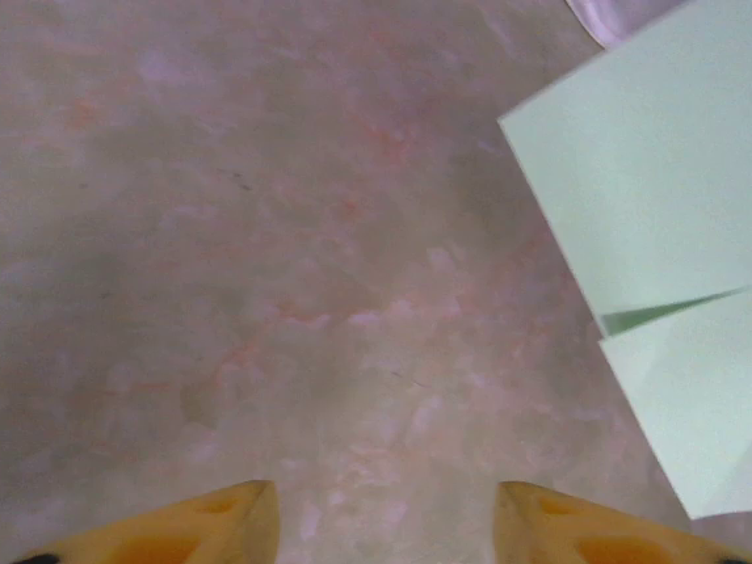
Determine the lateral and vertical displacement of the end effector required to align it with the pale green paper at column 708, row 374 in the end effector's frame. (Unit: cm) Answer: right 12.4 centimetres, down 4.4 centimetres
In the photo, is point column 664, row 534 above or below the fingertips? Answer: below
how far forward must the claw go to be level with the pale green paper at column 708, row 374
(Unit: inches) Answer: 3.7 inches
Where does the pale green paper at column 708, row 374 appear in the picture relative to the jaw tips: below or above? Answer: above
